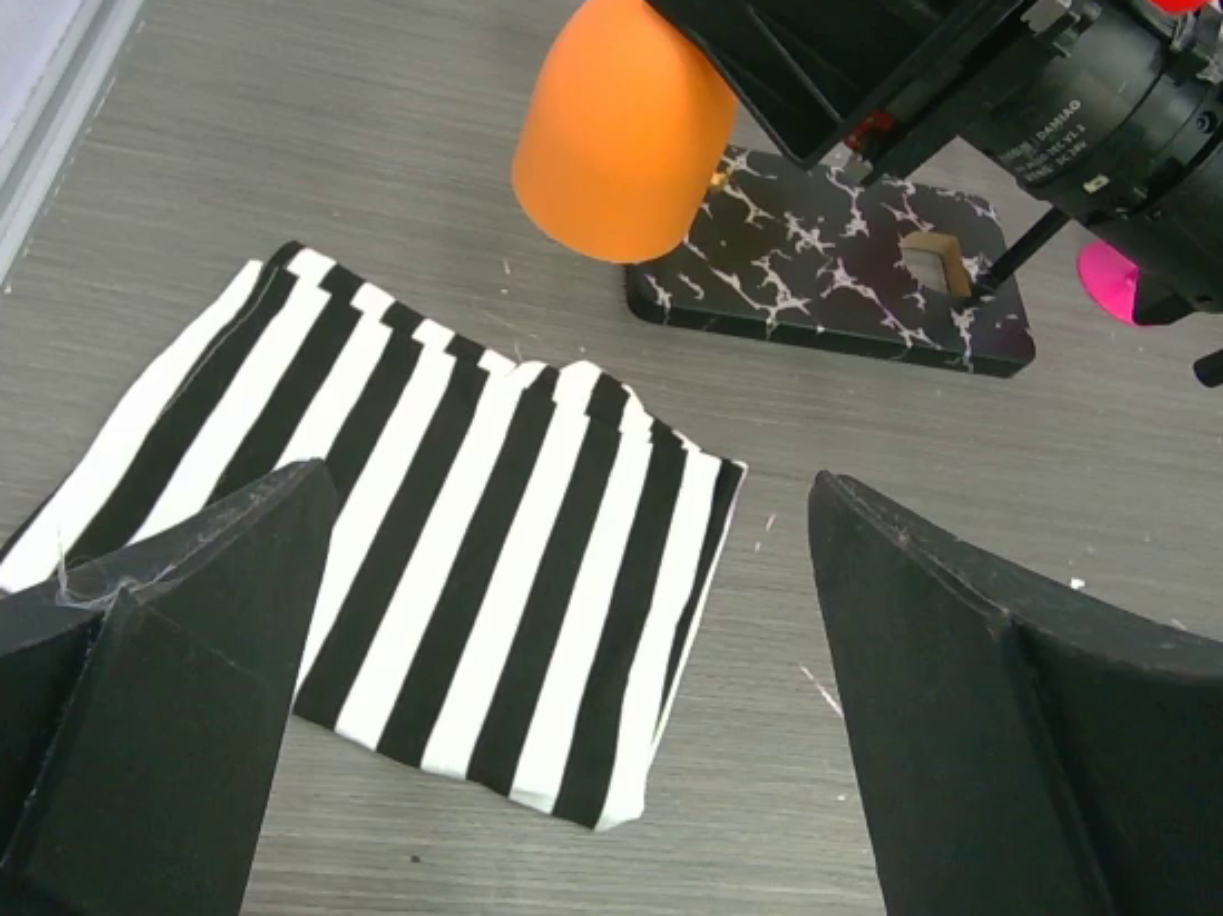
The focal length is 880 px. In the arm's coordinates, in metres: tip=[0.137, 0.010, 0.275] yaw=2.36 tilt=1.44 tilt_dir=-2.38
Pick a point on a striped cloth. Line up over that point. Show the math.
Striped cloth: pixel (529, 531)
Where the gripper would land: (442, 739)
Gap right in the picture ≈ 0.034 m
Gap up in the picture ≈ 0.097 m
Picture right, in the arm's axes = (cos(yaw), sin(yaw)) = (cos(2.36), sin(2.36)) = (-0.710, 0.704)
Picture up, in the arm's axes = (-sin(yaw), cos(yaw)) = (-0.704, -0.710)
Move = gap right × picture right + gap up × picture up = 0.034 × (-0.710, 0.704) + 0.097 × (-0.704, -0.710) = (-0.092, -0.045) m
Target = tip + move = (0.137, 0.010) + (-0.092, -0.045) = (0.045, -0.035) m
Length of the move = √((-0.092)² + (-0.045)²) = 0.102 m
Lined up already (within 0.02 m)? 0.102 ≥ 0.02, so no
